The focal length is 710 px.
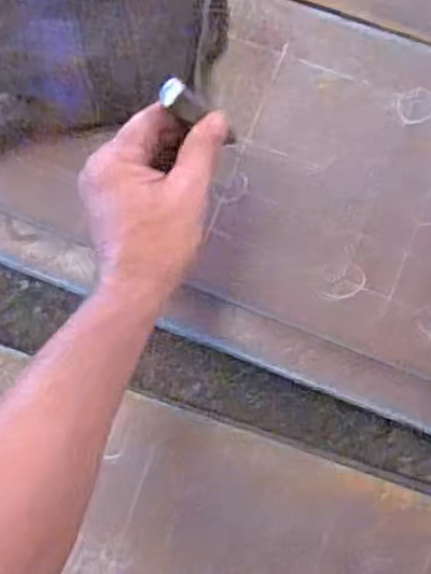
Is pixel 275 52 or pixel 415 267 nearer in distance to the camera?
pixel 415 267

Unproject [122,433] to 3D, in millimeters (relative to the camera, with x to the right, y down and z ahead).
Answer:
(-67, 107, 511)

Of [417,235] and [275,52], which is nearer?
[417,235]

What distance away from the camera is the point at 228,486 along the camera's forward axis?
0.496 metres

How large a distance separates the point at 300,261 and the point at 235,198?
0.064m

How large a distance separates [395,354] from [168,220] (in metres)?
0.180

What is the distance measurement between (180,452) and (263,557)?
0.094 metres

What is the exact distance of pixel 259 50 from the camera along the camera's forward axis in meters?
0.530

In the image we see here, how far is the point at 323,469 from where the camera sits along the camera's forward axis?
0.482 metres

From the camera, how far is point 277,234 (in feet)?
1.653

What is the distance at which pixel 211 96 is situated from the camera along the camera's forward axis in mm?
524

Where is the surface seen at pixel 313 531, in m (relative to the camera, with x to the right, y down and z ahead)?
(0.068, 0.170, 0.476)

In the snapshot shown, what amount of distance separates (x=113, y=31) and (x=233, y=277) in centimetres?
19.5

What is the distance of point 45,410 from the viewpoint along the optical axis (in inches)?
14.40

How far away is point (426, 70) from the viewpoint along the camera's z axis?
0.506 meters

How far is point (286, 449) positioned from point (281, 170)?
0.198 metres

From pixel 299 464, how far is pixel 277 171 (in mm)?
208

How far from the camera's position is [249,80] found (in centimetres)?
52.6

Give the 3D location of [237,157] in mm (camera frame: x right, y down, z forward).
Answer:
(17, -92, 514)

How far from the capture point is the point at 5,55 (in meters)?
0.521
